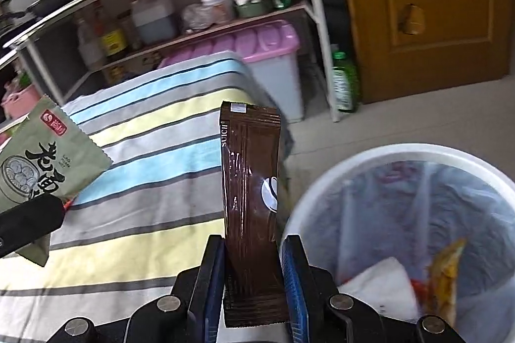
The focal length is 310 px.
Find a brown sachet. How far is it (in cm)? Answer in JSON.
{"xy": [253, 194], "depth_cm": 11.5}
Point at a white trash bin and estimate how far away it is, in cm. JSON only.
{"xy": [468, 217], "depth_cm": 27.5}
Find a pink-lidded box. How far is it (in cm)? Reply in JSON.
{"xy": [253, 55], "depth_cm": 95.6}
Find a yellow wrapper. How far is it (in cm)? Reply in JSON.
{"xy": [444, 273], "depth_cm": 27.9}
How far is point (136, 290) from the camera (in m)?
0.195
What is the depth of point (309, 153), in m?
1.033
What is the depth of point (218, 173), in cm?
26.6
